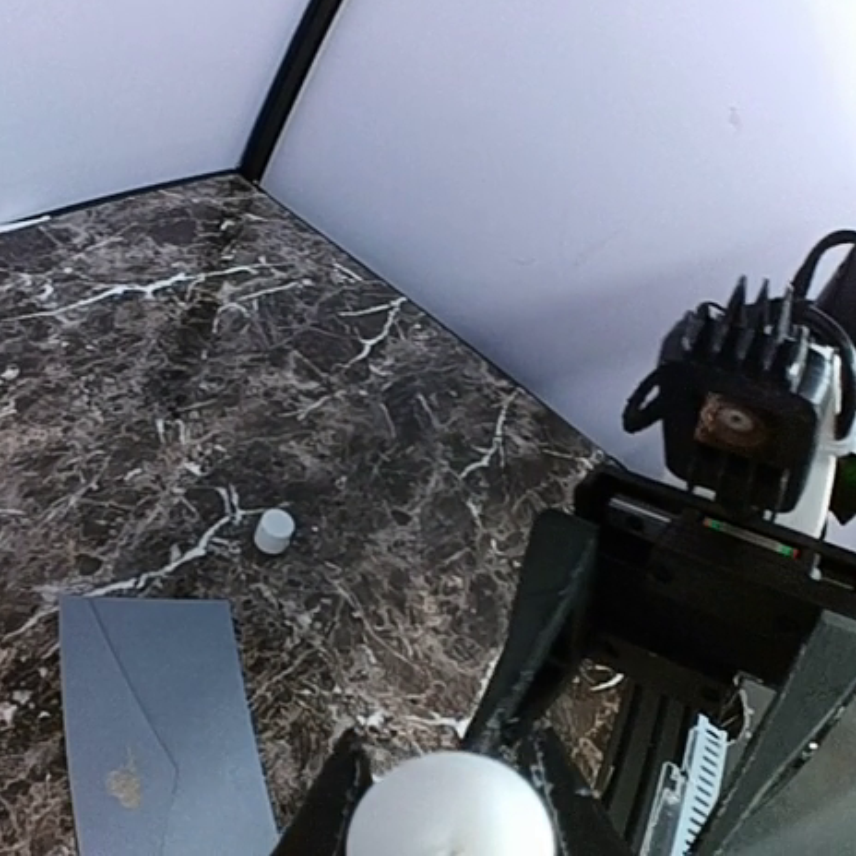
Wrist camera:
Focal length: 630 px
### Laying a cloth over one half of the frame, right or left, which half leaves the envelope @ (161,746) covered?
left

### To put the white round cap @ (275,528) dead centre, is aiming the camera a bit more to the left the correct fix?
yes

### With the camera turning rightward, would whatever is at the centre of the current view leave the shot later or earlier than the envelope @ (161,746)?
later

